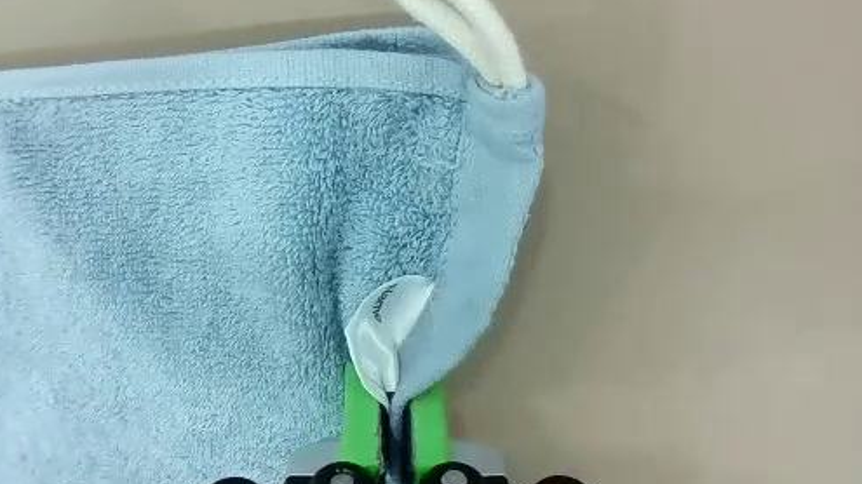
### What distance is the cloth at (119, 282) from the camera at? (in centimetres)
14.3 centimetres.

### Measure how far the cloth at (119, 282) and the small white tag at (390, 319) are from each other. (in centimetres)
6.7 centimetres.

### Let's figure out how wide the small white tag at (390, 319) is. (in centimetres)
1.2 centimetres.

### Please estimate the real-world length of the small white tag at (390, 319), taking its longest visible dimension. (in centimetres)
2.4 centimetres.

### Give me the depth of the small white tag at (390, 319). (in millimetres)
130 millimetres.

